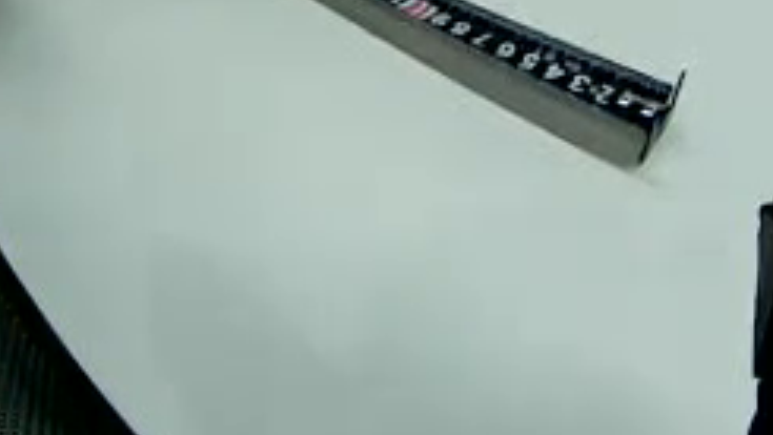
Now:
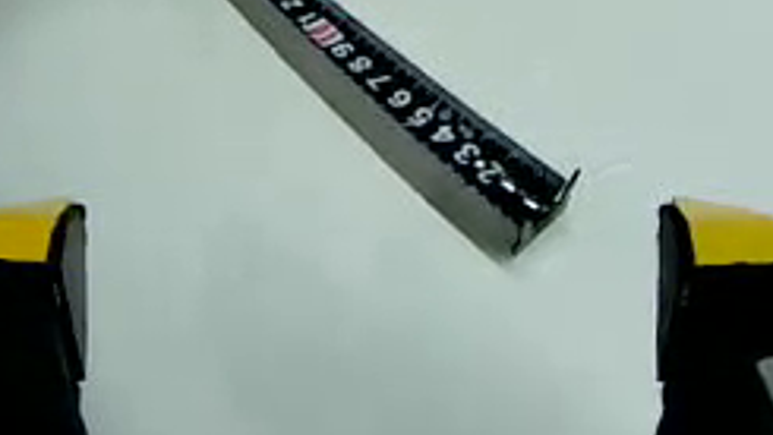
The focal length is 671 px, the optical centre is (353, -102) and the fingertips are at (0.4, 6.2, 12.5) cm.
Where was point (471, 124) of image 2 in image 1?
[576, 58]
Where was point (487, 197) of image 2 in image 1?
[611, 112]
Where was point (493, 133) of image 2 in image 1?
[596, 61]
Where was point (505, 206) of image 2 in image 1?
[629, 117]
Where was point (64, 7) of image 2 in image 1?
[143, 31]
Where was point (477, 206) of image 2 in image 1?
[604, 123]
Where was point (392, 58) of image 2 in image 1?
[487, 17]
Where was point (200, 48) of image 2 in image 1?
[295, 46]
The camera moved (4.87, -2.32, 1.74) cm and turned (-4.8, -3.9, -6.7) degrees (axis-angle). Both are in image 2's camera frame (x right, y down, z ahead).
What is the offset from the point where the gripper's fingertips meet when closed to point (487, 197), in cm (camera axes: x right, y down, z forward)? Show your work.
In image 1: (611, 112)
Lens distortion: too large to triangulate
Depth: about 17.5 cm
Right of the camera: about 3.8 cm
Down from the camera: about 8.5 cm
From the fingertips = (right, down, depth) - fingertips = (3.8, 8.5, 17.5) - (0.4, 6.2, 12.5) = (3.4, 2.3, 5.0) cm
Between the fingers? no
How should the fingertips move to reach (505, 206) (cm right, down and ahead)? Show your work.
In image 1: (629, 117)
Lens distortion: too large to triangulate
Depth: about 17.2 cm
Right of the camera: about 4.3 cm
Down from the camera: about 8.7 cm
From the fingertips = (right, down, depth) - fingertips = (4.3, 8.7, 17.2) - (0.4, 6.2, 12.5) = (3.9, 2.5, 4.7) cm
Between the fingers? no
